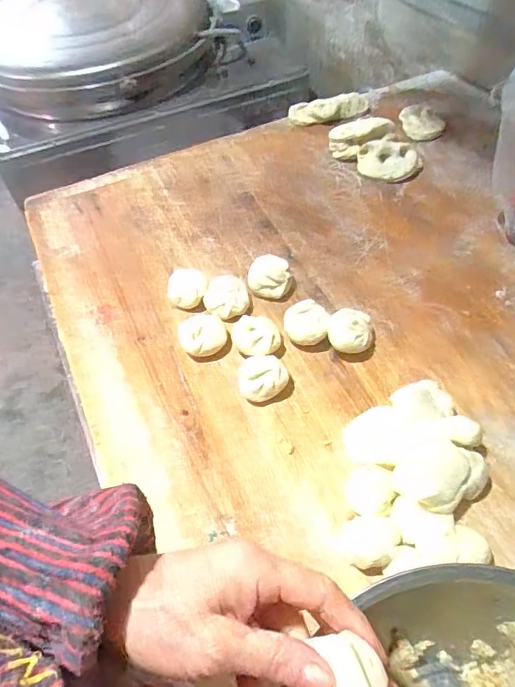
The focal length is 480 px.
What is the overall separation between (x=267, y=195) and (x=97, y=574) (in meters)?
0.60

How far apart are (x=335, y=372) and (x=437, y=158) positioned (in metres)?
0.44

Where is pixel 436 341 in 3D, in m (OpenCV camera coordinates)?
(0.202, -0.002, 0.542)

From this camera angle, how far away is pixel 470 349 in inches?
21.03

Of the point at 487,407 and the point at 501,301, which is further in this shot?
the point at 501,301

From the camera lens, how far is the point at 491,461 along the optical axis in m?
0.46

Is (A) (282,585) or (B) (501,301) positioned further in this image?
(B) (501,301)

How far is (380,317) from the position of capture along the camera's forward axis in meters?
0.56

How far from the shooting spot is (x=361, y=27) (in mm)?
1076

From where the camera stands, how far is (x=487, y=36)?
85.6 cm

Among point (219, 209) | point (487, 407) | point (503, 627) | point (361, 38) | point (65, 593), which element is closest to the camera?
point (65, 593)

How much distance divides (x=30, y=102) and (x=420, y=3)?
88.2 centimetres

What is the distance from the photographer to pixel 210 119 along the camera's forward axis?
1219mm

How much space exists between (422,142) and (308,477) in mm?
581

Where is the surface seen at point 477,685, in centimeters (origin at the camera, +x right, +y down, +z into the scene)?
(16.2, 25.2, 35.3)

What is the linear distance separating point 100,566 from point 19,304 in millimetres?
1870

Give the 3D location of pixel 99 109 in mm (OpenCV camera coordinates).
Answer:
(-371, -552, 1130)

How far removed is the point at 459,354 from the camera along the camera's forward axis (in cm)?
53.0

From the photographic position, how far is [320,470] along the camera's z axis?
0.46 m

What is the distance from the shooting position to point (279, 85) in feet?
3.98

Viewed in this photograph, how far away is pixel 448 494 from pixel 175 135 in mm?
1099

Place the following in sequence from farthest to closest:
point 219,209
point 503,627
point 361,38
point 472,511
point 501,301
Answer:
point 361,38 > point 219,209 > point 501,301 > point 472,511 > point 503,627

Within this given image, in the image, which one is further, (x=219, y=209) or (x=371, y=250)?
(x=219, y=209)
